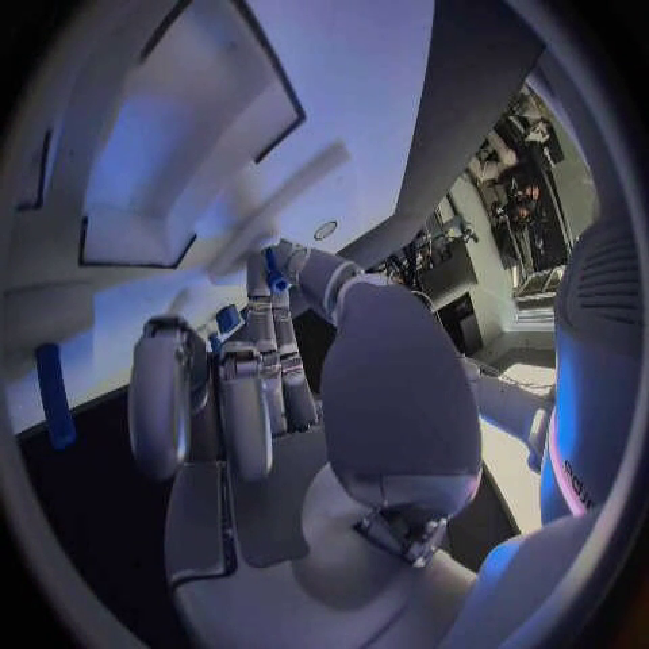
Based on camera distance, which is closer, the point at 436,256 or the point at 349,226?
the point at 349,226

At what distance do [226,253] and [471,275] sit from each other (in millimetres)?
1606

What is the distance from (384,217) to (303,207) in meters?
0.148

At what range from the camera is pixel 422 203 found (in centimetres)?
23.7

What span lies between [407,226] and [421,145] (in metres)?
0.256

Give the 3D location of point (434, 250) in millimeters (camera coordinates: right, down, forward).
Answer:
(944, -482, 1275)

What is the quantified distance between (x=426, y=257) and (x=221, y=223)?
1614mm

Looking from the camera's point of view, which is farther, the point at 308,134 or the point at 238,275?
the point at 238,275

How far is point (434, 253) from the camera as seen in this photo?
127.8cm

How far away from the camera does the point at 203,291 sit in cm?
12.3

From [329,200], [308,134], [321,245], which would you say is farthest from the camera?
[321,245]

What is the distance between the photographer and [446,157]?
130 millimetres

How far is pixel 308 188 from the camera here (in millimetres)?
91

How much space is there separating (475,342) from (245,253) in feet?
11.358

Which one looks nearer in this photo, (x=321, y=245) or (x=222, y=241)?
(x=222, y=241)

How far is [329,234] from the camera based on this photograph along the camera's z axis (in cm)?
15.8

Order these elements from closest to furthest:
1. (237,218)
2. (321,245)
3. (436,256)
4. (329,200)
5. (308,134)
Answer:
1. (308,134)
2. (237,218)
3. (329,200)
4. (321,245)
5. (436,256)

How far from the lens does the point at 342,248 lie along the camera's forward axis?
0.230m

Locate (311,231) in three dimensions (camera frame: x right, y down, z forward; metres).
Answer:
(-0.006, -0.058, 0.137)

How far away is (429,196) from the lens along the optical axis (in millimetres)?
221

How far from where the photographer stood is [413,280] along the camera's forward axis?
28.90 inches

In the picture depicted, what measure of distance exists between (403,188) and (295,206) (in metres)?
0.135

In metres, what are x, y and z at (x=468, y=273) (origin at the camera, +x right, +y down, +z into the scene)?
(1.156, -0.313, 1.115)
